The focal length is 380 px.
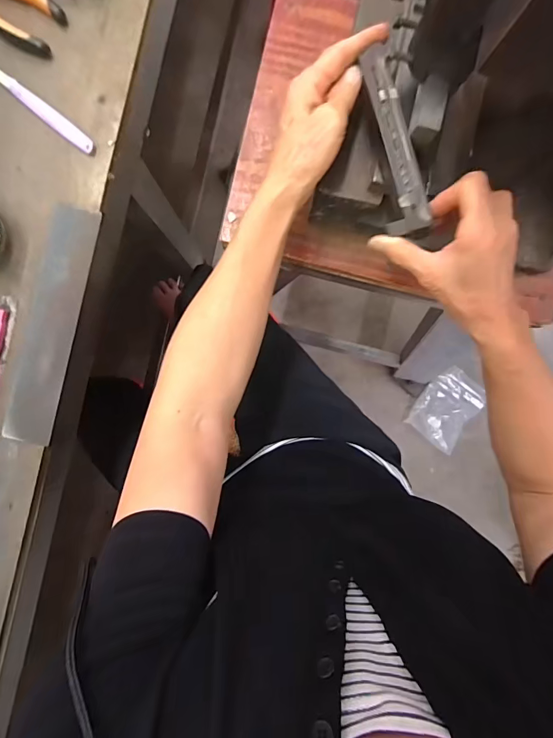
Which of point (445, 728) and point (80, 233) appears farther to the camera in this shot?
point (80, 233)

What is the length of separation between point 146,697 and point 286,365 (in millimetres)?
412

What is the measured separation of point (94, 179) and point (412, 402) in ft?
3.168

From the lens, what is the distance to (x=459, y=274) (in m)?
0.303

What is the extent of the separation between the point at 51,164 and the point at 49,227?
0.066 metres

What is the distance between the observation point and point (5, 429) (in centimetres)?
40.0

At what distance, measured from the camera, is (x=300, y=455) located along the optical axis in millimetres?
508

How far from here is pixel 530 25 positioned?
0.187 m

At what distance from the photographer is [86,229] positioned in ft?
1.300

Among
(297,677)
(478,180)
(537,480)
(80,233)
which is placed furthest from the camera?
(80,233)

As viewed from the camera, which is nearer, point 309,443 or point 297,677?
point 297,677

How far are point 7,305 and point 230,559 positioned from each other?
1.122 feet

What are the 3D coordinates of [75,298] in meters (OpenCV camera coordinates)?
(-0.206, -0.073, 0.395)

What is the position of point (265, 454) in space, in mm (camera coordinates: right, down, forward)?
(-15, 117, 523)

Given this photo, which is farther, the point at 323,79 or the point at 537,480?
the point at 537,480

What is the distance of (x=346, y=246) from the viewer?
0.445m

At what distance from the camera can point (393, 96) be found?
12.33 inches

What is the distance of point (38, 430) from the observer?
39.7 centimetres

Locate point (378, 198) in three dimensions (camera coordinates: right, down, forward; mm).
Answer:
(96, -161, 364)

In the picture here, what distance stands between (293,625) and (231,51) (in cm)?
115.0

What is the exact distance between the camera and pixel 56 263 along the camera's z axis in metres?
0.397

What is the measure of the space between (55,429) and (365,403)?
86.2cm

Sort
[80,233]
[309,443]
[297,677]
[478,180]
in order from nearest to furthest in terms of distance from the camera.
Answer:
[297,677], [478,180], [80,233], [309,443]
